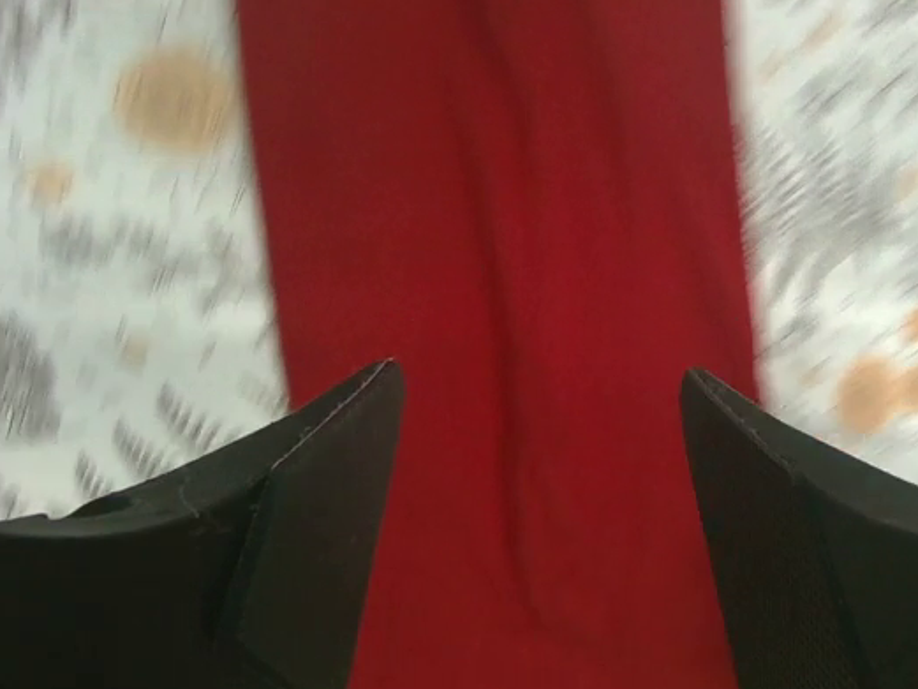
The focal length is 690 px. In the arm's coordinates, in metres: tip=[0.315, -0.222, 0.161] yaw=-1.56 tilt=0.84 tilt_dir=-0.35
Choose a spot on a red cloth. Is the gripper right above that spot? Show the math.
Red cloth: at (481, 50)
Going straight down, the gripper lands at: (413, 310)
Error right in the picture ~ 0.030 m
Error up in the picture ~ 0.106 m
Picture right, in the arm's axes = (cos(yaw), sin(yaw)) = (cos(-1.56), sin(-1.56)) = (0.011, -1.000)
Picture up, in the arm's axes = (-sin(yaw), cos(yaw)) = (1.000, 0.011)
Move = error right * picture right + error up * picture up = 0.030 * (0.011, -1.000) + 0.106 * (1.000, 0.011) = (0.106, -0.029) m
New position = tip + move = (0.315, -0.222) + (0.106, -0.029) = (0.421, -0.251) m
Distance to move = sqrt(0.106**2 + (-0.029)**2) = 0.110 m
Lined up (within 0.02 m)? 0.110 >= 0.02, so no
